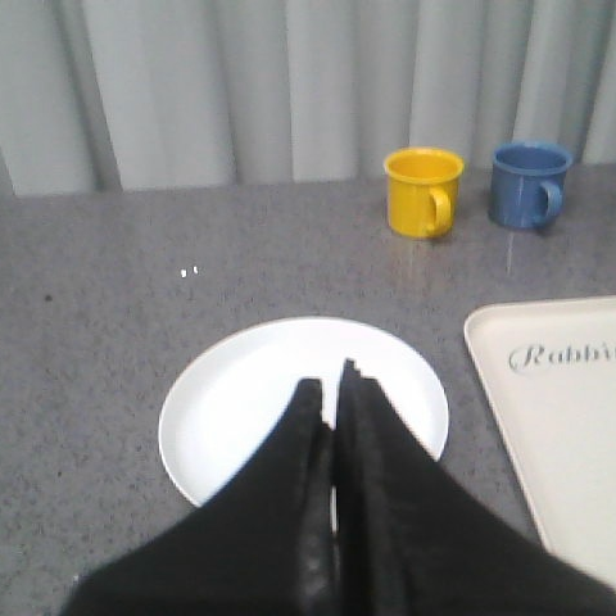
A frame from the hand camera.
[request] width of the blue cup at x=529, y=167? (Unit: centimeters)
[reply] 7 cm
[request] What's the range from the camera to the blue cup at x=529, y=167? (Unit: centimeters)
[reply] 64 cm
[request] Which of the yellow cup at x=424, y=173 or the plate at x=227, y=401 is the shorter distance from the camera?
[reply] the plate
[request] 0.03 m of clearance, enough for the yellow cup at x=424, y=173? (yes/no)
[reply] no
